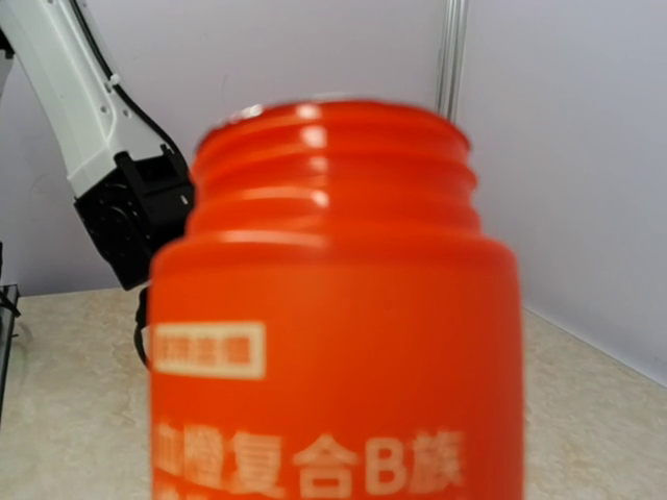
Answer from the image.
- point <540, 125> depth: 78.0 cm
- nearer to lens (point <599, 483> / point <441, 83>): point <599, 483>
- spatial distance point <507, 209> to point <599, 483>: 52.2 cm
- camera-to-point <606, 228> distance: 68.7 cm
